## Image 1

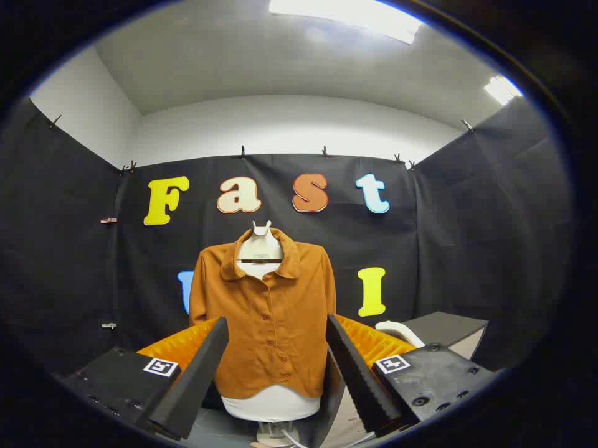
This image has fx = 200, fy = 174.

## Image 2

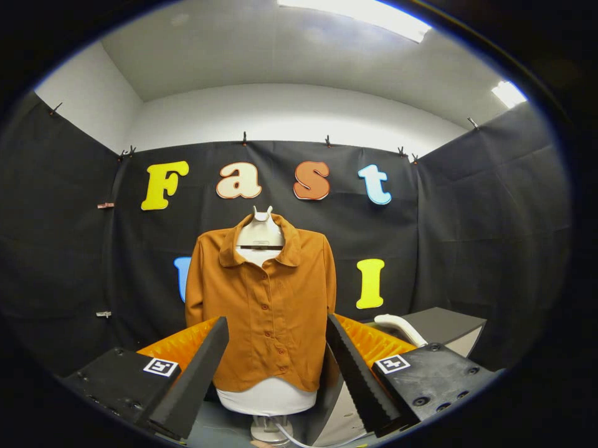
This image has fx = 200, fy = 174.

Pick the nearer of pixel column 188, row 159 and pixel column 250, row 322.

Pixel column 250, row 322.

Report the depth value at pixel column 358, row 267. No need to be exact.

Roughly 42 inches.

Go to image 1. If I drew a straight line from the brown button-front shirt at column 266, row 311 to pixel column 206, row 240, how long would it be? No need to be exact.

Roughly 24 inches.

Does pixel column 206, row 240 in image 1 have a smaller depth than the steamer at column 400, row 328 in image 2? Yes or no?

No.

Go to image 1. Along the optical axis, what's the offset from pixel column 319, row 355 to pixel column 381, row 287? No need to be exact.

Roughly 24 inches.

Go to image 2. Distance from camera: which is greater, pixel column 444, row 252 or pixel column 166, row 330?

Pixel column 444, row 252.

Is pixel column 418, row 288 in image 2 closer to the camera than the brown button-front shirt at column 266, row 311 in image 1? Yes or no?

No.

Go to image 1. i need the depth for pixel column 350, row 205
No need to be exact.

Roughly 46 inches.

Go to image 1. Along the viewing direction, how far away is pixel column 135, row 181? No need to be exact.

Roughly 38 inches.

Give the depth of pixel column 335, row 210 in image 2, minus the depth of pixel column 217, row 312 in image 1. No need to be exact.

24 inches.

